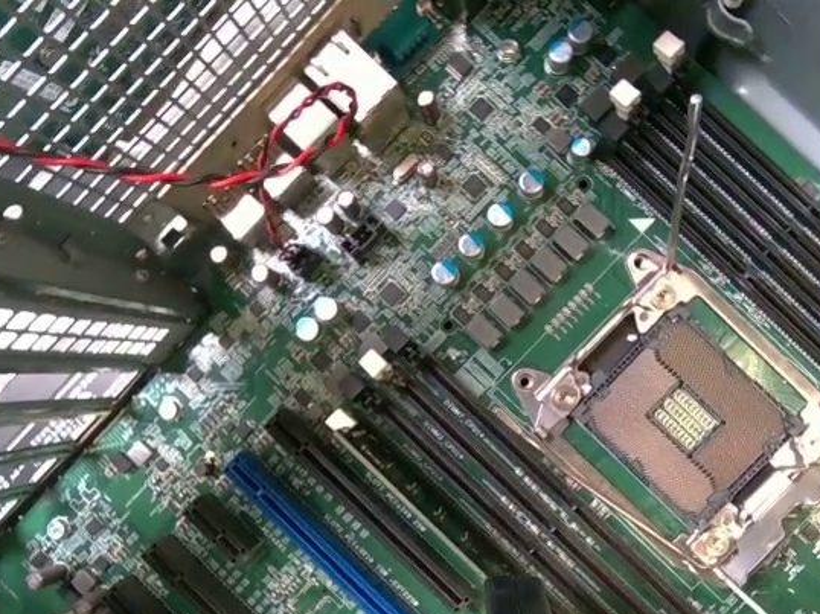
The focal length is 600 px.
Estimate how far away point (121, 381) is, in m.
0.200
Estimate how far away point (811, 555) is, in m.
0.202
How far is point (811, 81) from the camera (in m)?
0.181
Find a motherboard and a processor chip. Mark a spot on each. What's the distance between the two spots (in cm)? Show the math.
Motherboard: at (468, 384), depth ≈ 20.6 cm
Processor chip: at (679, 412), depth ≈ 20.3 cm
Offset across the image ≈ 7.2 cm
Depth offset = 20.6 - 20.3 = 0.3 cm
Distance = √(offset across the image² + depth offset²) = √(7.2² + 0.3²) = 7.2 cm
